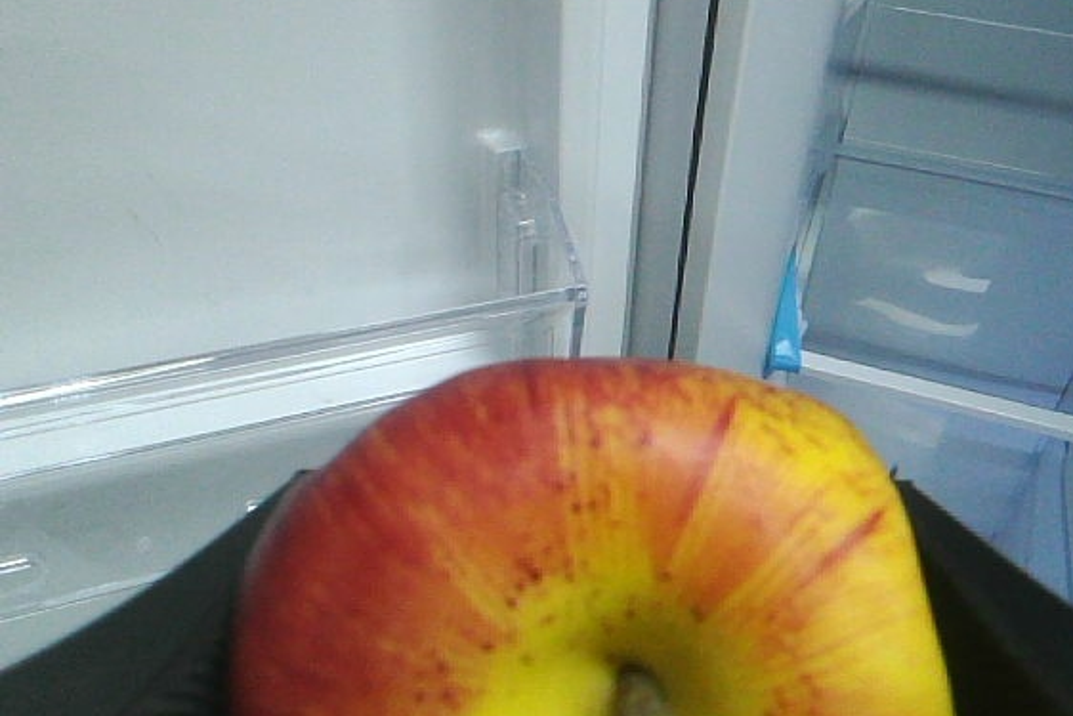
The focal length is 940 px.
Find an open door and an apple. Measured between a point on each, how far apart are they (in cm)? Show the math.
Open door: at (289, 130), depth ≈ 31.2 cm
Apple: at (594, 589), depth ≈ 8.2 cm
Offset in the image plane ≈ 13.5 cm
Depth offset = 31.2 − 8.2 = 23.0 cm
Total distance = √(offset in the image plane² + depth offset²) = √(13.5² + 23.0²) = 26.7 cm
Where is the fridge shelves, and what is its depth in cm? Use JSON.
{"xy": [989, 403], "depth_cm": 64.4}
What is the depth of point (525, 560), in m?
0.08
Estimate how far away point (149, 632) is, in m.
0.08
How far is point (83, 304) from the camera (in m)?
0.32
